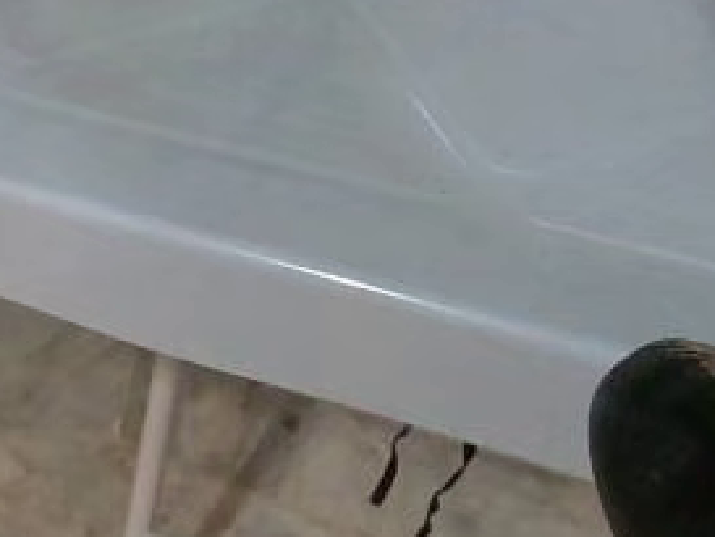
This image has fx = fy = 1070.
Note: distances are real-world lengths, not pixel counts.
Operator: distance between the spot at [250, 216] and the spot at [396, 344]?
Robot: 47 mm
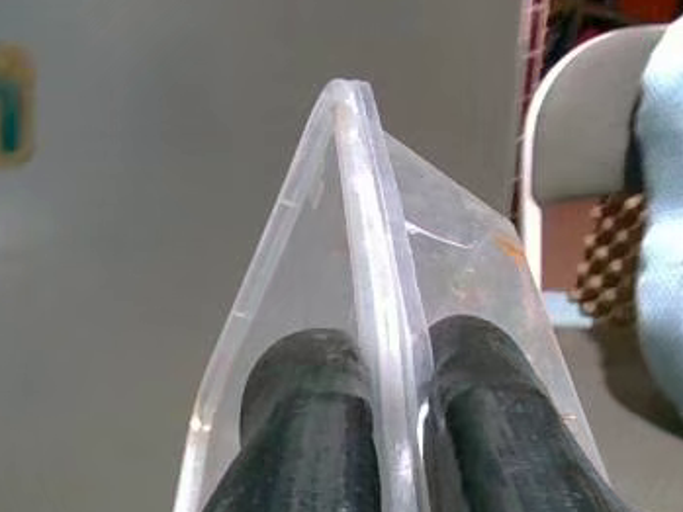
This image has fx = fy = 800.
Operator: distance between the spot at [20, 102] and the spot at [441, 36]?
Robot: 174 mm
